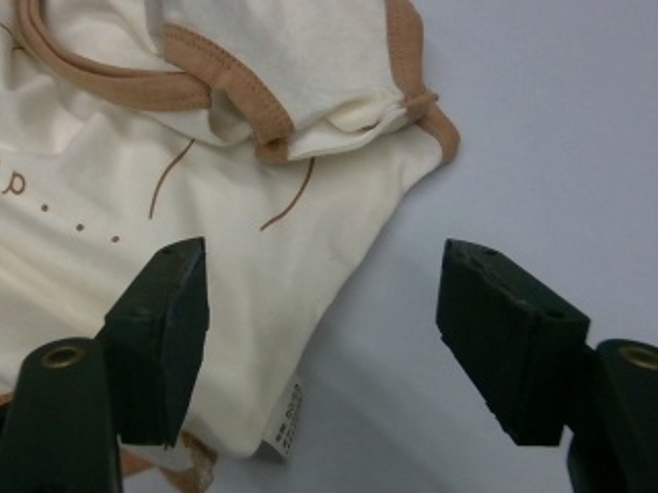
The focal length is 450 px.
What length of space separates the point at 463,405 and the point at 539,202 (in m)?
0.079

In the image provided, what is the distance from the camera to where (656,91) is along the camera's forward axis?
0.633 ft

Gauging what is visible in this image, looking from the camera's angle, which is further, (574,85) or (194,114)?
(574,85)

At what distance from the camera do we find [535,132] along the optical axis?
0.180 metres

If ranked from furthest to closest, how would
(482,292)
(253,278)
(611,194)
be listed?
(611,194), (253,278), (482,292)

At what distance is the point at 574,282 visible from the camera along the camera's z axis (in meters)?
0.153

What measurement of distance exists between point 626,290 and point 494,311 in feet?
0.324

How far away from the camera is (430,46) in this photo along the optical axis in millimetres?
198

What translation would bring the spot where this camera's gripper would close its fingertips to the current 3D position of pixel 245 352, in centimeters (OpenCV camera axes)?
(-2.0, 2.2, 0.5)

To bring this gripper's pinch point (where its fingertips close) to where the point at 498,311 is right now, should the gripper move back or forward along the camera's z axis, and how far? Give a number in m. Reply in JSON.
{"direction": "back", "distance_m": 0.033}

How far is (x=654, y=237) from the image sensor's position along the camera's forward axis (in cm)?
16.3

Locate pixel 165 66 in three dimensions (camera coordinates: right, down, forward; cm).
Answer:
(-5.9, -6.5, 15.5)

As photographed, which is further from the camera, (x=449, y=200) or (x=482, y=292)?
(x=449, y=200)

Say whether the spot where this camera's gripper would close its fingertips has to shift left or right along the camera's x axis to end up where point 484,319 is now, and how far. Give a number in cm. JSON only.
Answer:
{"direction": "right", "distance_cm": 3.0}

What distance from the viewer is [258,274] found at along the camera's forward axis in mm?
143

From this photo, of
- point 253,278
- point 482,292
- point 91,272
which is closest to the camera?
point 482,292

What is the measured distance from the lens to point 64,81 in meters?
0.152

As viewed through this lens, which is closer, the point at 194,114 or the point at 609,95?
the point at 194,114

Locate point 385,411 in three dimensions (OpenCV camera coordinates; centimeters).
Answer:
(1.6, 4.8, 13.1)

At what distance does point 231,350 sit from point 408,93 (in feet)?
0.367

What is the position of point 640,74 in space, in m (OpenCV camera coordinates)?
(0.128, -0.071, 0.197)

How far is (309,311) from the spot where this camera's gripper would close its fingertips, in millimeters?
32

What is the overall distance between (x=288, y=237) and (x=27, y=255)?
7.8 cm

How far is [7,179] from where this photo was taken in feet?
0.398

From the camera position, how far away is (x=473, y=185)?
0.550 ft

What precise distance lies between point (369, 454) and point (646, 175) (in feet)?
0.469

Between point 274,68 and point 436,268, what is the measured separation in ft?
0.292
